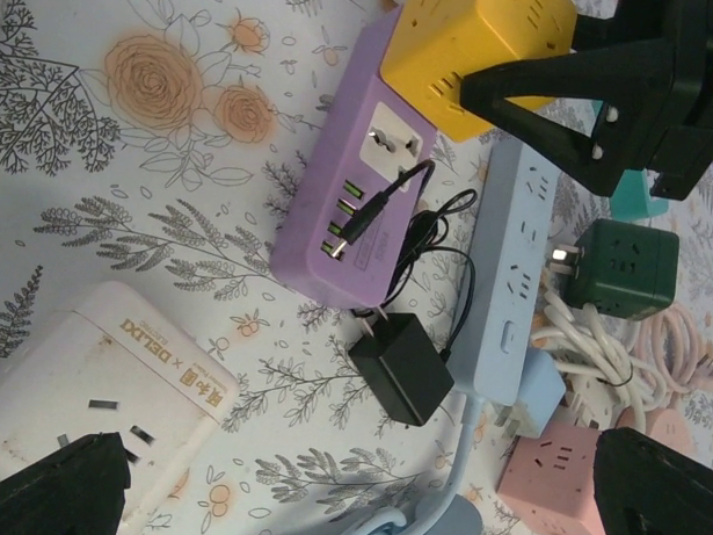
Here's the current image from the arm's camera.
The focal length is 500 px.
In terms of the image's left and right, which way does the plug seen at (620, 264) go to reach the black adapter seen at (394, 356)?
Left
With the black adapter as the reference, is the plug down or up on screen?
Up
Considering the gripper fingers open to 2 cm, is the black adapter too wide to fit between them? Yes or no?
Yes
